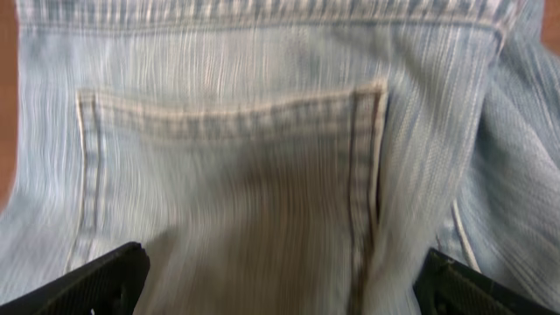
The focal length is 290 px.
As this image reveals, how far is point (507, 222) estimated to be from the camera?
8.8 cm

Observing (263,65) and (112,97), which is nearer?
(263,65)

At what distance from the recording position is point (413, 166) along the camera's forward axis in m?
0.087

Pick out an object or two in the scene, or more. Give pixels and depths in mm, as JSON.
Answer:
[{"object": "shorts", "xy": [236, 175], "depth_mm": 101}]

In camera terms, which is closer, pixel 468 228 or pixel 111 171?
pixel 468 228

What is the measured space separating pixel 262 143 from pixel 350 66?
0.038m

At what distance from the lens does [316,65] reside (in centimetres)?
9.5

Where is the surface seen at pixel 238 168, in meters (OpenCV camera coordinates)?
(-0.015, 0.003, 0.101)

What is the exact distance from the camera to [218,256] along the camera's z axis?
0.103 meters

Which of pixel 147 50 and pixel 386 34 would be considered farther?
pixel 147 50

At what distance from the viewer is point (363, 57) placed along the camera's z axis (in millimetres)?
93

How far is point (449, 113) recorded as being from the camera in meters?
0.087

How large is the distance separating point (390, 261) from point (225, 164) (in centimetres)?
6.3

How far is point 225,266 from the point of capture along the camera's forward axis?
0.103 m

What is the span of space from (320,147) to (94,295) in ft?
0.245

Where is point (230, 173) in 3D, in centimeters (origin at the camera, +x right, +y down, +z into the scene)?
(-1.8, 0.5, 10.2)

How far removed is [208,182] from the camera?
0.105m
